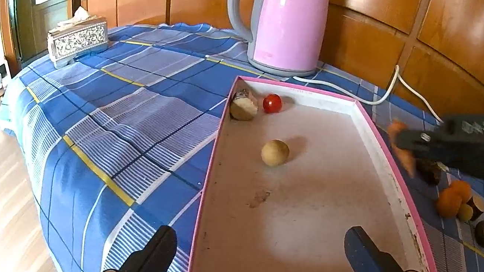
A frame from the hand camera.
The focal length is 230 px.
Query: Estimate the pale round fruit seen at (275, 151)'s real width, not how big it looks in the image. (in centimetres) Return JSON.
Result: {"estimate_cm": 2.6}
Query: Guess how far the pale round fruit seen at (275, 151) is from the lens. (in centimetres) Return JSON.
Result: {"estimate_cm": 20.8}
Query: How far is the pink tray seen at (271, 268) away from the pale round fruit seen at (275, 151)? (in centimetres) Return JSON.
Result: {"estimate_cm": 10.4}
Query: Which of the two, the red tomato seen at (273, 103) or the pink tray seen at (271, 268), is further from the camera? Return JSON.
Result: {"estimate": "red tomato"}
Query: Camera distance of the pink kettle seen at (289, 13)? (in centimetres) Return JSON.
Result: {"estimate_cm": 32.0}
